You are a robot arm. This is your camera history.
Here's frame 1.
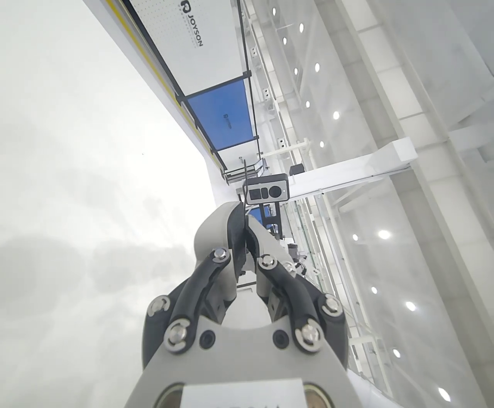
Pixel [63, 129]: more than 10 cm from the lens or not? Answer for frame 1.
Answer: yes
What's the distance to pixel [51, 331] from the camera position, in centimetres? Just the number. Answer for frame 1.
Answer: 13.5
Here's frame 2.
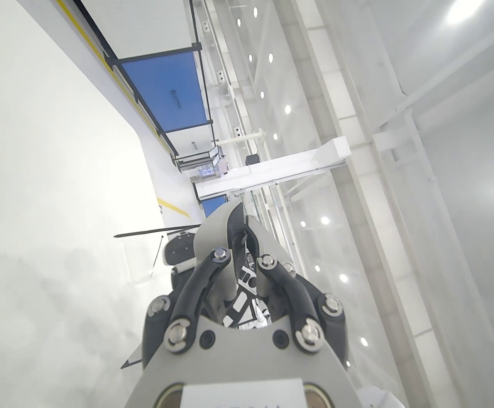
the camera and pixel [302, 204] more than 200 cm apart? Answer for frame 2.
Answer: yes
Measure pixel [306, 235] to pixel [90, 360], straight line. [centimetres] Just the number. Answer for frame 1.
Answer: 545.9
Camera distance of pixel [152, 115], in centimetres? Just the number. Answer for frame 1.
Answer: 39.6
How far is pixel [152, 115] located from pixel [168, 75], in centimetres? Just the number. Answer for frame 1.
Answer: 219.7
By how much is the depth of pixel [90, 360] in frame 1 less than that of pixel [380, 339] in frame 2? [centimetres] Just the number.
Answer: 311.4
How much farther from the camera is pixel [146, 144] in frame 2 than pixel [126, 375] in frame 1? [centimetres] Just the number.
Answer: 210.8
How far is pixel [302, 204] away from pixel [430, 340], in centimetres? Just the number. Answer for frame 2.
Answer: 343.0
